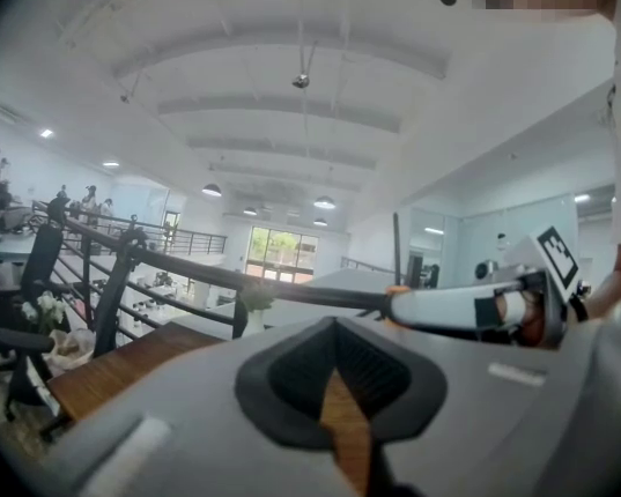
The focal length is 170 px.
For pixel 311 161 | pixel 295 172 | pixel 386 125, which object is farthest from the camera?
pixel 295 172

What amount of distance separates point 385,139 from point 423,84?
1522 millimetres

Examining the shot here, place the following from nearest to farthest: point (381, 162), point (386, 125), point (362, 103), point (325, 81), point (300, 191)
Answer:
1. point (325, 81)
2. point (362, 103)
3. point (386, 125)
4. point (381, 162)
5. point (300, 191)

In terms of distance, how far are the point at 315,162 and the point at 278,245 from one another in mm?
3079

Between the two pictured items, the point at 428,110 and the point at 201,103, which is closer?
the point at 428,110

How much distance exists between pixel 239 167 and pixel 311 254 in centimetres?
380.7

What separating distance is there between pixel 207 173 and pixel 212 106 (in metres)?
2.817

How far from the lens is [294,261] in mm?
6075

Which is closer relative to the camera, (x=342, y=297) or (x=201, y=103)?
(x=342, y=297)

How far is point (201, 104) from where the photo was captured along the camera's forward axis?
266.5 cm

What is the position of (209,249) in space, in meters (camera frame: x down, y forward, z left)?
(0.067, 6.122, 3.734)

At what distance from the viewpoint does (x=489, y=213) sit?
234.0cm

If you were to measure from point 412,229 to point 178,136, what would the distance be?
6.170 meters

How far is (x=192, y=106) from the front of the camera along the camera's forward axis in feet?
8.742

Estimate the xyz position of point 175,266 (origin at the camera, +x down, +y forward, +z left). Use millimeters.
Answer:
(97, 756, 661)

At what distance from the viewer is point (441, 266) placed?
3.191 metres

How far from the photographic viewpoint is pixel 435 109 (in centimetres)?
156.9

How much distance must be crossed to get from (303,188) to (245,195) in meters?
2.153

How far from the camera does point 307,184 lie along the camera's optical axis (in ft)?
18.137

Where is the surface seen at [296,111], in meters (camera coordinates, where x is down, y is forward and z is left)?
(-2.477, 2.649, 0.301)

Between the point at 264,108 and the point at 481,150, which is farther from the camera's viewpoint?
the point at 264,108

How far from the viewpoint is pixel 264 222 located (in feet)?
19.786

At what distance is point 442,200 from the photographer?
10.239 feet
